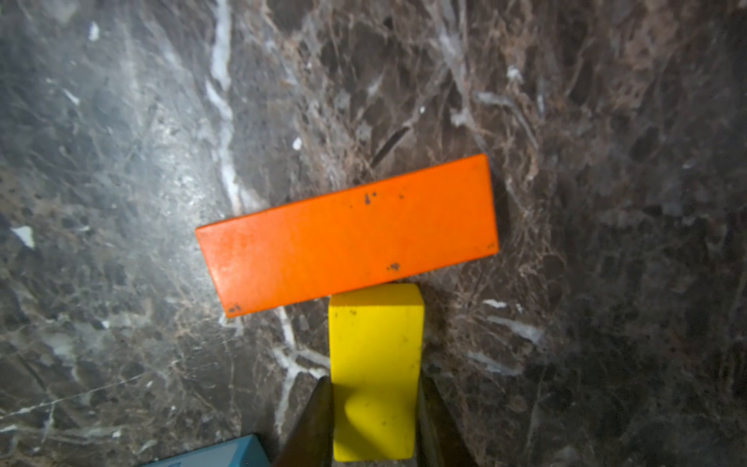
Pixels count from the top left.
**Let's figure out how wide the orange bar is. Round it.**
Roughly 3 cm.

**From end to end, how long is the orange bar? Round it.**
Roughly 9 cm.

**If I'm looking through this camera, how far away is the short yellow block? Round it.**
Roughly 8 cm.

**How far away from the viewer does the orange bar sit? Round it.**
Roughly 8 cm.

